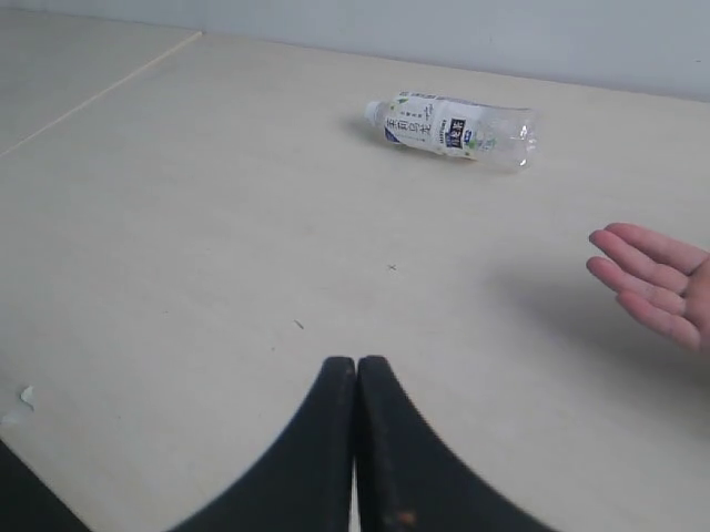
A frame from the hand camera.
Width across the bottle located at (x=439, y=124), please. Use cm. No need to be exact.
around 6 centimeters

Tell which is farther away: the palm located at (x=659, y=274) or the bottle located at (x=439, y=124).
the bottle

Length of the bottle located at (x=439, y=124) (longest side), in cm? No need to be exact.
around 21 centimeters

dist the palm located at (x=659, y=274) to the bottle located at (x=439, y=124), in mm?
around 294 millimeters

